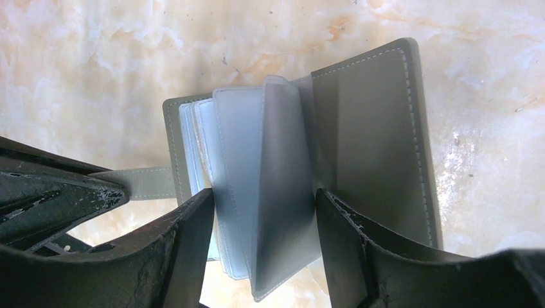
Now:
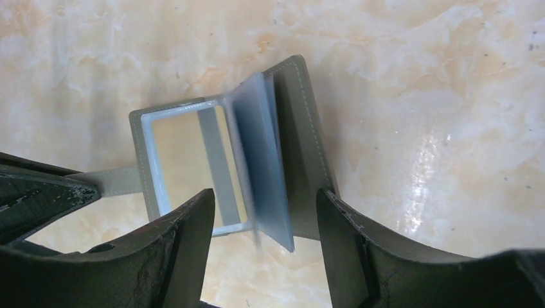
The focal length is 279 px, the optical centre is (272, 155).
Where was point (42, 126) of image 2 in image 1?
[69, 105]
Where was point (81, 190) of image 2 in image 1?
[107, 193]
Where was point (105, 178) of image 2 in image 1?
[134, 178]
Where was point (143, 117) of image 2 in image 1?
[181, 107]
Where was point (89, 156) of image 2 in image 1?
[117, 145]
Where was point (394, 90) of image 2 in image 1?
[509, 104]
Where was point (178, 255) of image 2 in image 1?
on the gripper
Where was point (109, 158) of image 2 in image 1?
[139, 149]
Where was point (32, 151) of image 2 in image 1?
[58, 131]
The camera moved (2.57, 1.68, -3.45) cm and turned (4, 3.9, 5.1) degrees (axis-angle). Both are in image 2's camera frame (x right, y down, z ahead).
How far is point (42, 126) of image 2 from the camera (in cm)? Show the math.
Same point in image 1: (69, 105)
Lens distortion: small
With the camera's turn undone = (69, 105) rotated by (-4, -3.9, -5.1) degrees = (37, 143)
Parallax in y = 143 - 126 = 17 px
Pixels from centre = 143 - 155 = -12 px
Depth = (focal length · move down - pixels from centre · move ahead) / parallax = (279 · 1.68 - (-12) · (-3.45)) / 17 = (468.72 - 41.4) / 17 = 427.32 / 17 = 25.1 cm
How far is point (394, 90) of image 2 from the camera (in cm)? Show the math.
Same point in image 1: (509, 104)
Lens distortion: small
With the camera's turn undone = (509, 104) rotated by (-4, -3.9, -5.1) degrees = (471, 107)
Parallax in x = 471 - 394 = 77 px
Pixels from centre = 471 - 272 = 199 px
Depth = (focal length · move right - pixels from centre · move ahead) / parallax = (279 · 2.57 - 199 · (-3.45)) / 77 = (717.03 - (-686.55)) / 77 = 1403.58 / 77 = 18.2 cm
